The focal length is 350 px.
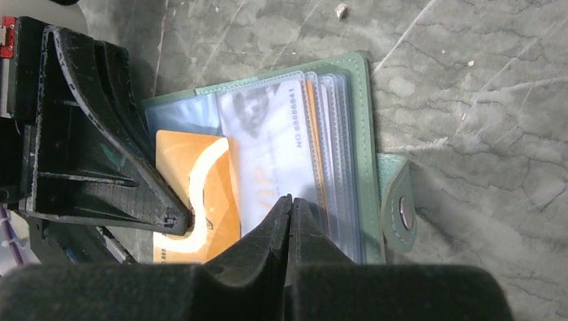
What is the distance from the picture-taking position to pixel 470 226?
0.12 meters

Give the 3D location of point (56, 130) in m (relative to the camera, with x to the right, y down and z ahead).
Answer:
(-0.121, -0.016, 0.193)

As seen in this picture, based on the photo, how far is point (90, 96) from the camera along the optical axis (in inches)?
7.51

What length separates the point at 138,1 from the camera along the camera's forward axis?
0.23 meters

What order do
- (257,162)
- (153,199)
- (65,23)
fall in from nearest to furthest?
(257,162) → (153,199) → (65,23)

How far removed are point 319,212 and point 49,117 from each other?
14.9 cm

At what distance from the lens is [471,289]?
3.1cm

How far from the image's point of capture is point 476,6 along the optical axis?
4.44 inches

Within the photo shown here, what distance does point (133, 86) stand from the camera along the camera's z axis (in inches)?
9.80

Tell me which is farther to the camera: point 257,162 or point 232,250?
point 257,162

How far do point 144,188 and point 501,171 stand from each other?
6.62 inches

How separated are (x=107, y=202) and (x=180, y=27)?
107 mm

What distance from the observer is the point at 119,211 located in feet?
0.65

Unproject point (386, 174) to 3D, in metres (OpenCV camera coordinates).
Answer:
(0.042, 0.006, 0.140)

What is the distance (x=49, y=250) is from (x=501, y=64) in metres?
0.46

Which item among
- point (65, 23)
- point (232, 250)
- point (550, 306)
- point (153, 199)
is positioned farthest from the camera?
point (65, 23)

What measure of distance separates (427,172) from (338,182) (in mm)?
35

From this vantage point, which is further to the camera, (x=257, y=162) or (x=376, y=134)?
(x=257, y=162)

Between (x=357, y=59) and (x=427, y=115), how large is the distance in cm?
3.5

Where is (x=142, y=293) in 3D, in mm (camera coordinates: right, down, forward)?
(-13, 12, 32)

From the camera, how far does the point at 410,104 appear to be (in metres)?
0.13

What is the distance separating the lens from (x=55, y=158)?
0.638 ft

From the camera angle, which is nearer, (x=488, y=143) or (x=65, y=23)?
(x=488, y=143)
